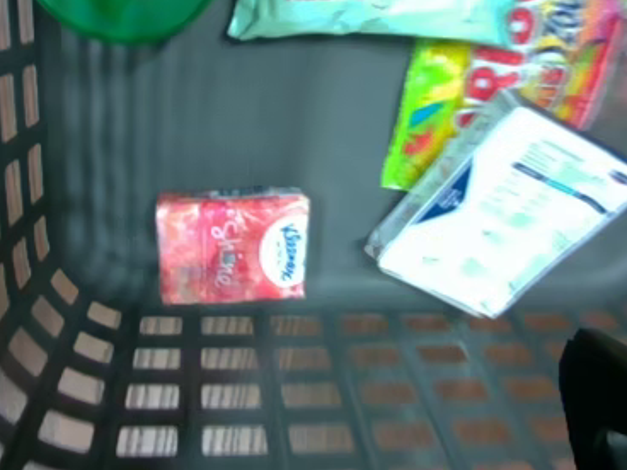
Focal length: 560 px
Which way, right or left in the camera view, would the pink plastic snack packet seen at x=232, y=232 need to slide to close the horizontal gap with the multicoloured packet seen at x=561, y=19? right
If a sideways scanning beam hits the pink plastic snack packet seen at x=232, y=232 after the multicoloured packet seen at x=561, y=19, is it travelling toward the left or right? left
